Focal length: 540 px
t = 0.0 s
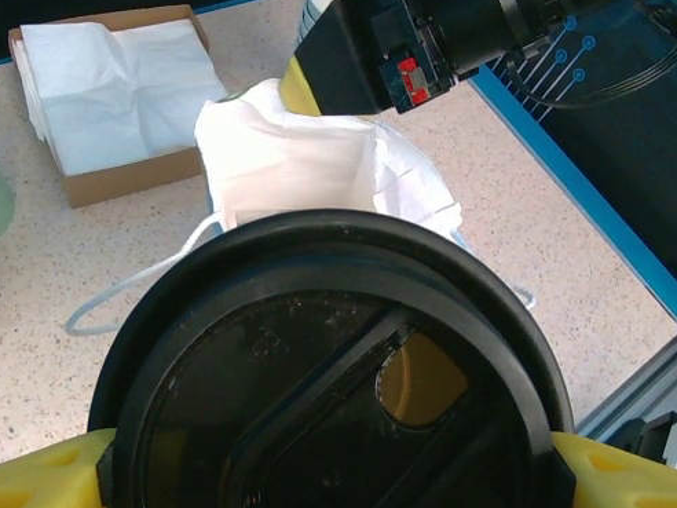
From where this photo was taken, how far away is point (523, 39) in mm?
246 mm
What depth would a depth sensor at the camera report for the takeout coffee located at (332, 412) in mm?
86 mm
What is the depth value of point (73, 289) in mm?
523 mm
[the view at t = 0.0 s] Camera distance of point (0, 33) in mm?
615 mm
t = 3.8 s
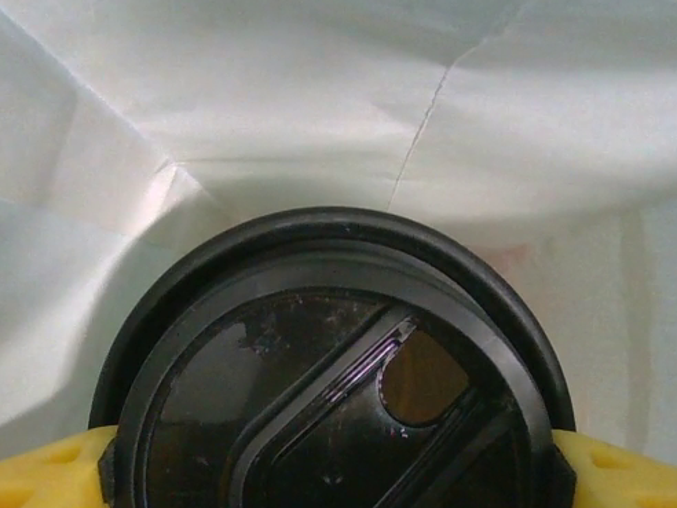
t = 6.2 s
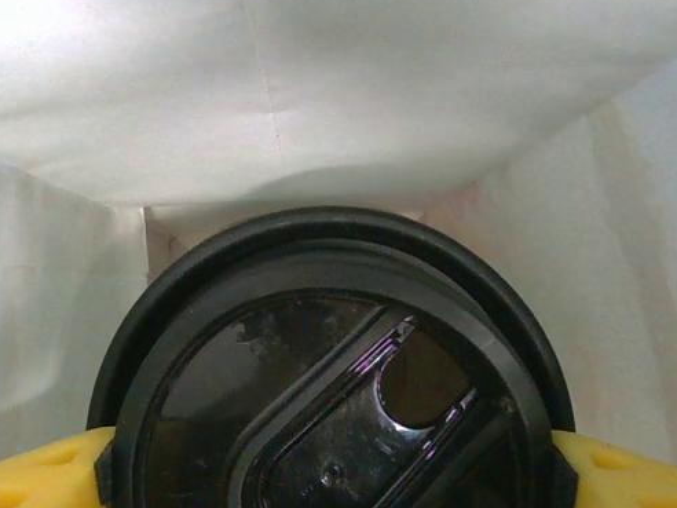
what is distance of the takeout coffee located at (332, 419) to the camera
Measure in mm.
84 mm
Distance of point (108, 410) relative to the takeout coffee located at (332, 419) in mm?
40 mm
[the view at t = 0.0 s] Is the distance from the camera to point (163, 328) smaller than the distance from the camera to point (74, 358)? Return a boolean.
true
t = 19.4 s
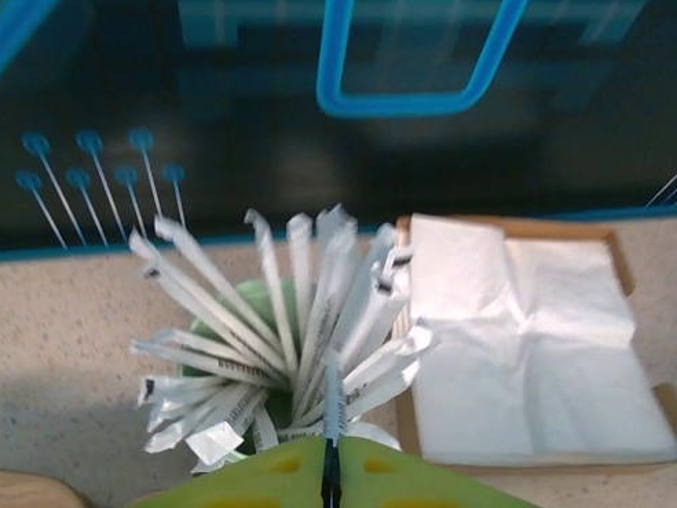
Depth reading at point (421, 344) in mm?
236 mm
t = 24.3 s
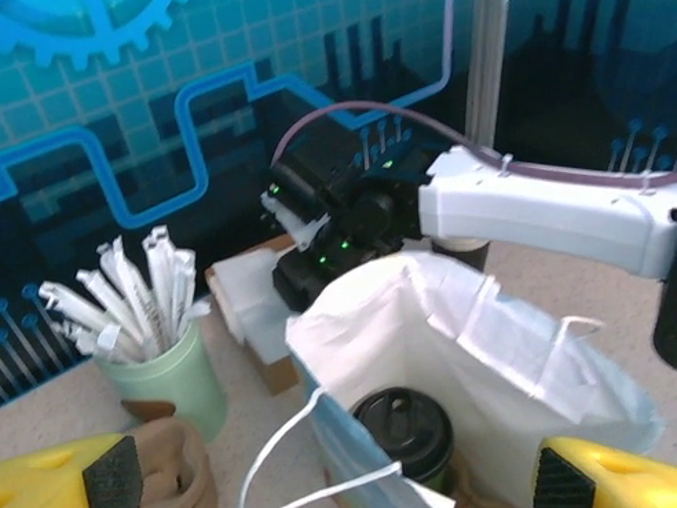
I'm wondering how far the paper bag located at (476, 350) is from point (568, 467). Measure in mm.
322 mm
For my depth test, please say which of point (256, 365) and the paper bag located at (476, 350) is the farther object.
point (256, 365)
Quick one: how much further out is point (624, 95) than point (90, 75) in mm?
217 mm
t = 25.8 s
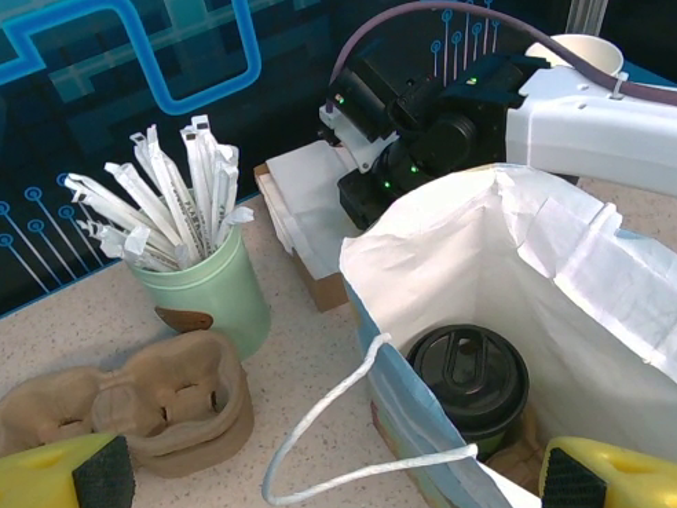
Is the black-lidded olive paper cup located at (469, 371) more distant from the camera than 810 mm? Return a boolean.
false
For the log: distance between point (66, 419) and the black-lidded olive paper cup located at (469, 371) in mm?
357 mm
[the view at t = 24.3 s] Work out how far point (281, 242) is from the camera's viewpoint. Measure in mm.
793 mm
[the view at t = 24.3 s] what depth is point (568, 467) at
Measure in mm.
79 mm
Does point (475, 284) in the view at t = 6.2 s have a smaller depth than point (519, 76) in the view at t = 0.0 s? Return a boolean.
true
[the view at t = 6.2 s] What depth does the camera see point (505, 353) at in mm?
80 mm
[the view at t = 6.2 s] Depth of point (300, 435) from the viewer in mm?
83 mm
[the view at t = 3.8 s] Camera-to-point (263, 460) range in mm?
82 mm
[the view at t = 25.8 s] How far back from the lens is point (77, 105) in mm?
556 mm
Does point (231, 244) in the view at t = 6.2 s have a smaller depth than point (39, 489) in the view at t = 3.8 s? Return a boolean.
false
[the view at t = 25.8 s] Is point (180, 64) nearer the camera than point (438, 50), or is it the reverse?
point (180, 64)
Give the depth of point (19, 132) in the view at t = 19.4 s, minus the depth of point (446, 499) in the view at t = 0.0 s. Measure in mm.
288 mm
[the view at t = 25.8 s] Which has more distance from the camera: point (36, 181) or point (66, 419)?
point (36, 181)
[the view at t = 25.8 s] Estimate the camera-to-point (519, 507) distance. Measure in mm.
201 mm
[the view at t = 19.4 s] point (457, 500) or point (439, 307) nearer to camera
point (457, 500)
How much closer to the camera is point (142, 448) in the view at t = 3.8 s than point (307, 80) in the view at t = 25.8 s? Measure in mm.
606 mm
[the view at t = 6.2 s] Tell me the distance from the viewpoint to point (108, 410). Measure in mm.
91 mm
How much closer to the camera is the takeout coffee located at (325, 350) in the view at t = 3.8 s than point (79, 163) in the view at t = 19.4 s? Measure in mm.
321 mm
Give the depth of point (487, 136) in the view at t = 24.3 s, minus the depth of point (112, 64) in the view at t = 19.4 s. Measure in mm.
689 mm
